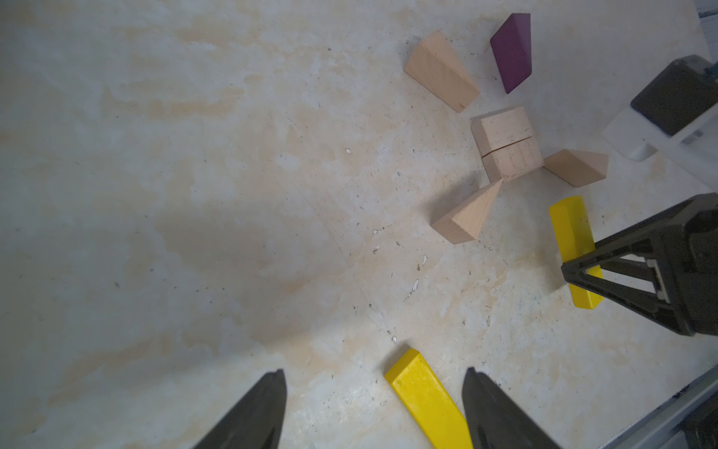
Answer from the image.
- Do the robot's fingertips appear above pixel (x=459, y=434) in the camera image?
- yes
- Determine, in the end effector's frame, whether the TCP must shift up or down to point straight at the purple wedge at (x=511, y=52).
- up
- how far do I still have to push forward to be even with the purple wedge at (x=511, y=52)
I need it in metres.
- around 0.228 m
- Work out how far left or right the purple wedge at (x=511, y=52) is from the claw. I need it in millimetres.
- right 144 mm
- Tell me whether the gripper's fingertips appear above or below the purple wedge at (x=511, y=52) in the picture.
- below
